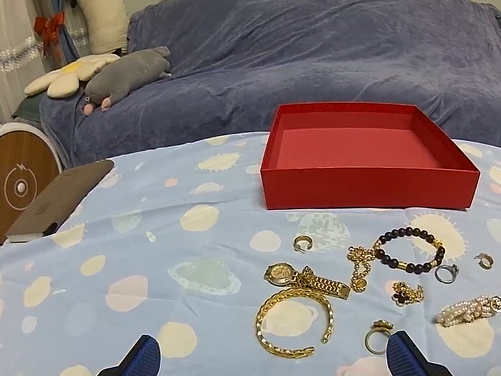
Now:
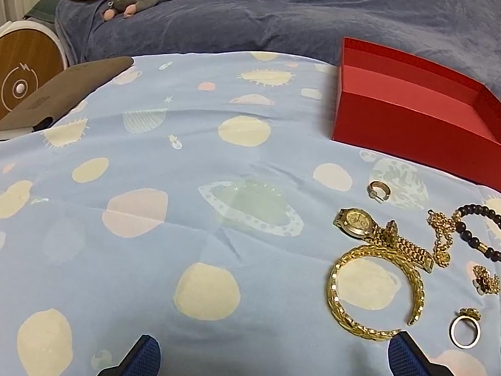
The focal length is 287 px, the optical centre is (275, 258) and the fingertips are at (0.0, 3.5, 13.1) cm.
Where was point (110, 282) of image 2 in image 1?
[115, 342]
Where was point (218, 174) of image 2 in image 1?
[181, 257]
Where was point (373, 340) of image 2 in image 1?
[293, 358]
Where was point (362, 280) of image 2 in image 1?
[285, 316]
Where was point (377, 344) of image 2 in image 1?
[297, 360]
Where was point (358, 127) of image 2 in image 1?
[283, 195]
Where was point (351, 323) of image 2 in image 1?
[272, 348]
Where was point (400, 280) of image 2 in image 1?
[317, 310]
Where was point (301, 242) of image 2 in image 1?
[238, 297]
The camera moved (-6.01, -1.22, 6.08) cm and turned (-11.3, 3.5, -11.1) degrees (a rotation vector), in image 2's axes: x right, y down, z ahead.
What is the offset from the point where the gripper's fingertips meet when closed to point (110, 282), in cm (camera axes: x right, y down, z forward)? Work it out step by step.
In image 1: (115, 342)
Lens distortion: too large to triangulate
Depth ≈ 14.5 cm
Right of the camera ≈ -9.5 cm
Down from the camera ≈ 1.4 cm
From the fingertips = (right, down, depth) - fingertips = (-9.5, 1.4, 14.5) - (0.0, 3.5, 13.1) = (-9.5, -2.1, 1.4) cm
Would closing now pinch that exact spot? no
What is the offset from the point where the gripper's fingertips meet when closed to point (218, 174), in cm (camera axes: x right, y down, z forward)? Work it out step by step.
In image 1: (181, 257)
Lens distortion: small
With the camera's turn undone = (181, 257) rotated by (11.3, -3.5, 11.1) degrees = (166, 178)
Parallax in x = 166 - 218 = -52 px
Pixels from centre = 166 - 275 = -109 px
Depth = (focal length × move right - pixels from centre × move ahead) / parallax = (287 × (-6.01) - (-109) × 6.08) / (-52) = (-1724.87 - (-662.72)) / (-52) = -1062.15 / (-52) = 20.4 cm
Right of the camera ≈ -4.2 cm
Down from the camera ≈ -6.2 cm
From the fingertips = (right, down, depth) - fingertips = (-4.2, -6.2, 20.4) - (0.0, 3.5, 13.1) = (-4.2, -9.7, 7.3) cm
Would closing now pinch that exact spot? no
